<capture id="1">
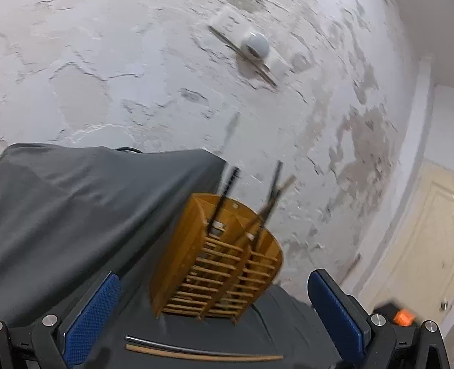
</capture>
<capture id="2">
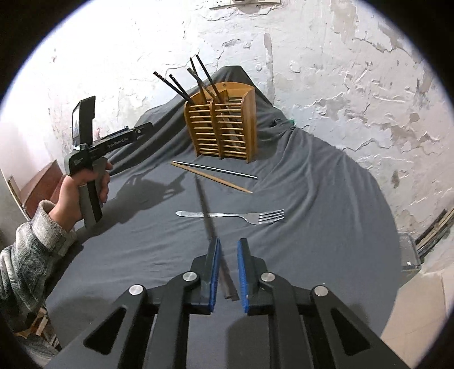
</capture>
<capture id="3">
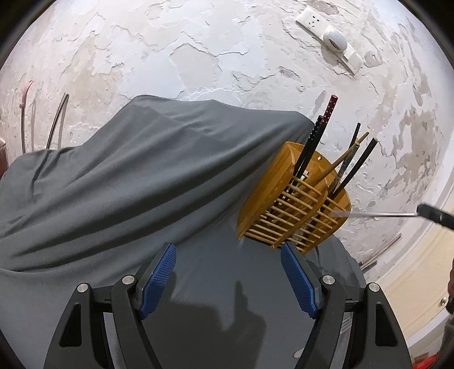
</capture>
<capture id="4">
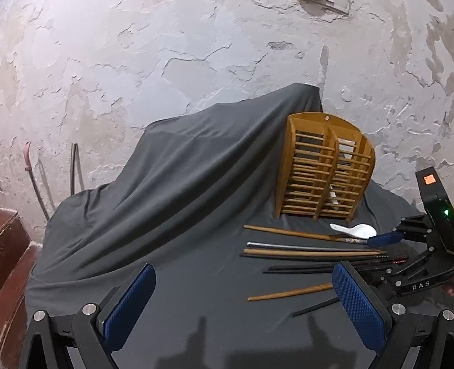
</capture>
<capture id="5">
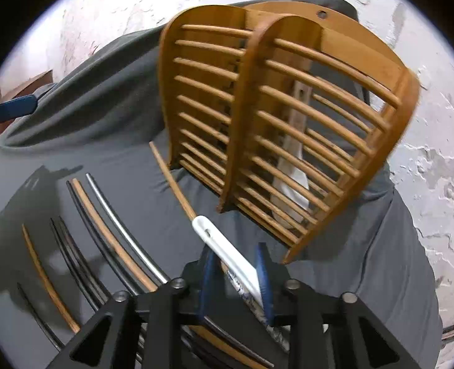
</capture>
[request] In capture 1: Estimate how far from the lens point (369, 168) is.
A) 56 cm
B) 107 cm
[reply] B)
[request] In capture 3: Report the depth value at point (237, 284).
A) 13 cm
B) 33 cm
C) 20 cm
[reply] C)
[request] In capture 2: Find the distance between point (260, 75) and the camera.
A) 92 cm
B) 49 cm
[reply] B)
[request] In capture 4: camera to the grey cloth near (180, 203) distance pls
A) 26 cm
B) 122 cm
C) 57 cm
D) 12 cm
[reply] A)
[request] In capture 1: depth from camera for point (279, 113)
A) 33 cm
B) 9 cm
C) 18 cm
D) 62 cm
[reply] D)
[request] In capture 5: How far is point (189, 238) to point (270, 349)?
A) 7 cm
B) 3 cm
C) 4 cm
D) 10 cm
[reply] D)
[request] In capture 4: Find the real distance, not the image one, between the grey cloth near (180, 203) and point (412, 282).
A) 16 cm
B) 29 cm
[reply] B)
